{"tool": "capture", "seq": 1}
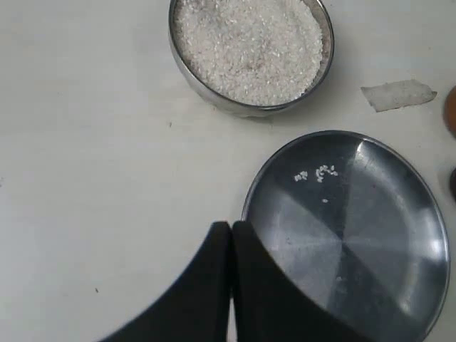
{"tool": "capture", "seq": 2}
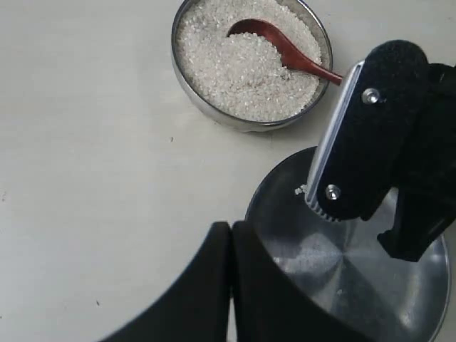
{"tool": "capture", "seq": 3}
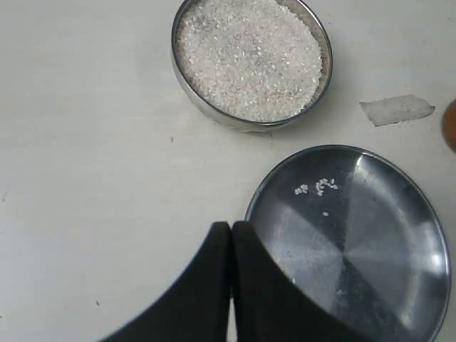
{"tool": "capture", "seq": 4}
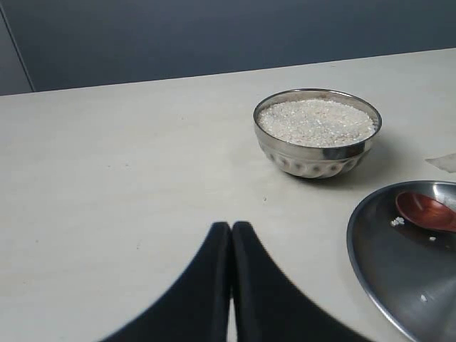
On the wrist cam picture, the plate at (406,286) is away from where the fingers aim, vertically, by 128 mm down.
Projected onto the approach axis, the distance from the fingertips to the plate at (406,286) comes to 130 mm.
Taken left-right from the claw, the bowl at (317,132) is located 94 mm to the right.
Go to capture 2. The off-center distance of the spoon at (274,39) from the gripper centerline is 40 mm to the right.
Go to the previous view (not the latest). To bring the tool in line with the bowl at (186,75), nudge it left.
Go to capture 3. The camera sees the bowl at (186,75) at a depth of 273 mm.
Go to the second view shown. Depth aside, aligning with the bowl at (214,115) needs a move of 11 mm to the left and 6 mm up.
